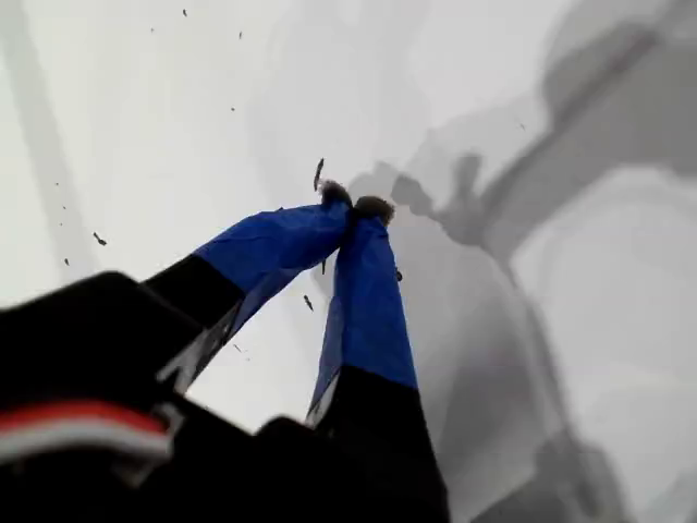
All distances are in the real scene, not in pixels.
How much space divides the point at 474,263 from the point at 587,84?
0.060 m

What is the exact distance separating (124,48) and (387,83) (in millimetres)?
140

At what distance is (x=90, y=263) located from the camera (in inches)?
11.77

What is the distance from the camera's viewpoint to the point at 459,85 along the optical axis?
0.534 ft

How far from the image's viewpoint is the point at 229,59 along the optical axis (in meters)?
0.213

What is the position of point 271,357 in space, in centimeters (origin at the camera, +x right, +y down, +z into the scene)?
(-3.2, 4.2, 23.5)

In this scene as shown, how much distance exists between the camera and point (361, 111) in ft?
0.603

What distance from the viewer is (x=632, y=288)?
14.7 centimetres

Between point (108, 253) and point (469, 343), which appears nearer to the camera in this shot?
point (469, 343)

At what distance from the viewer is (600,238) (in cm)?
14.9

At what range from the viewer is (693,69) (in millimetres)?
131

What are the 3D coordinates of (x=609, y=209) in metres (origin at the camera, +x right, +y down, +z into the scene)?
(0.072, -0.014, 0.146)

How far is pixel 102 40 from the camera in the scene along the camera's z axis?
0.255 meters

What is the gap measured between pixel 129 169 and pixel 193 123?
5.3 centimetres

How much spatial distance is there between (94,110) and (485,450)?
23.9 centimetres

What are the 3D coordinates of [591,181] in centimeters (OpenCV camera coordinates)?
(6.8, -2.2, 14.7)

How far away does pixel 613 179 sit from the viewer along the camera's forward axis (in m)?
0.144

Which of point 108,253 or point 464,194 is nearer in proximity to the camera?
point 464,194

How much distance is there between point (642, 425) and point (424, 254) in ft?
0.263

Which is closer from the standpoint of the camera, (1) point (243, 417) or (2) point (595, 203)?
(2) point (595, 203)

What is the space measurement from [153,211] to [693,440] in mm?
231
